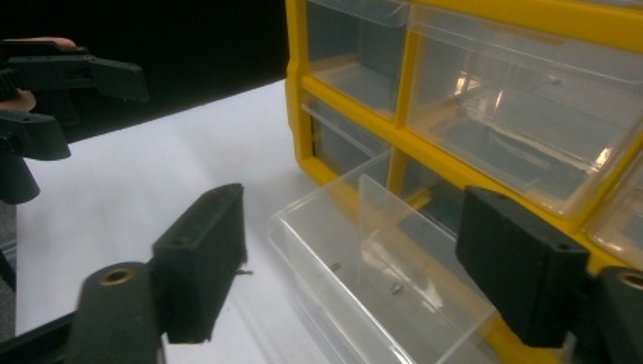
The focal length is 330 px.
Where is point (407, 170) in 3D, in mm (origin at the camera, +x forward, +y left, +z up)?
(254, -66, 9)

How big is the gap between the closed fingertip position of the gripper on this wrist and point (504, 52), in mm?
105

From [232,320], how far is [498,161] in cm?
21.9

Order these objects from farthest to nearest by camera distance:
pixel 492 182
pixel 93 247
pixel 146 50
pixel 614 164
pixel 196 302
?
pixel 146 50 → pixel 93 247 → pixel 492 182 → pixel 614 164 → pixel 196 302

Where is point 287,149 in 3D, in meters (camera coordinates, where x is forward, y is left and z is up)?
(0.430, 0.044, 0.042)

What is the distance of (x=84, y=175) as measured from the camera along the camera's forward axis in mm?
397

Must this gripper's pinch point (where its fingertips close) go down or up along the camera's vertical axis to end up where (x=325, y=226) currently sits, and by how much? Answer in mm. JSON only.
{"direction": "down", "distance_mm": 26}

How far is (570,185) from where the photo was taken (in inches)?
6.30

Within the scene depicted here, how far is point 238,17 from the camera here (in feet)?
1.650

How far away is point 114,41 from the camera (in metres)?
0.421

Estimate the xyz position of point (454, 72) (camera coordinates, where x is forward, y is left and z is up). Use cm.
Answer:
(19.2, -7.8, 6.4)

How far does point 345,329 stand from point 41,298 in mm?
260

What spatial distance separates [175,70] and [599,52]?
50.0 centimetres

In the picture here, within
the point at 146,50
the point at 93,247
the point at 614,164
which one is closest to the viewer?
the point at 614,164

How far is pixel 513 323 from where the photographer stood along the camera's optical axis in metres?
0.076

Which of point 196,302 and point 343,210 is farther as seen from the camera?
point 343,210

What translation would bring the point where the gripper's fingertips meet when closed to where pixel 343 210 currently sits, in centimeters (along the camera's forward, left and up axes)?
(13.0, -0.8, -1.4)

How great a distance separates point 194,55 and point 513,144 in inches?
18.29

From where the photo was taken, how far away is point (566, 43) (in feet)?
0.423

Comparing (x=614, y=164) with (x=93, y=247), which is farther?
(x=93, y=247)

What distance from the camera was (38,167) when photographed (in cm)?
41.0

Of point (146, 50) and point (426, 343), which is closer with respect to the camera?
point (426, 343)

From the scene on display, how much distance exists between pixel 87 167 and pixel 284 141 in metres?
0.248

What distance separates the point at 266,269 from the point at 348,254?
0.074 metres

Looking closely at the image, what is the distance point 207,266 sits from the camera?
7.0 cm

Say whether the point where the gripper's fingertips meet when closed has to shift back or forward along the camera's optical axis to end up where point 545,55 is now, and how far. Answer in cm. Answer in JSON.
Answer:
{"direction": "forward", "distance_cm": 2.3}

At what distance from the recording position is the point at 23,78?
222mm
